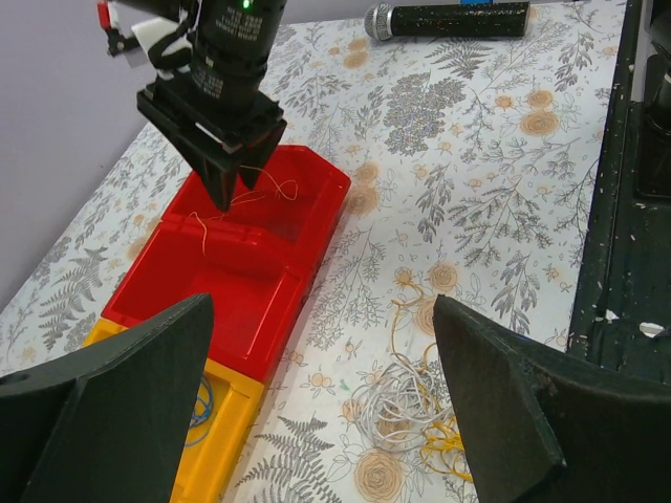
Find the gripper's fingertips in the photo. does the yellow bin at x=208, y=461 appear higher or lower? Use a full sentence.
In the photo, the yellow bin at x=208, y=461 appears lower than the gripper's fingertips.
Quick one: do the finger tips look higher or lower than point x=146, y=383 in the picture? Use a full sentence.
In the picture, the finger tips appear higher than point x=146, y=383.
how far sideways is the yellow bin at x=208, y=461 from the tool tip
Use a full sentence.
The side offset from the fingertips to the yellow bin at x=208, y=461 works out to 9.8 cm left.
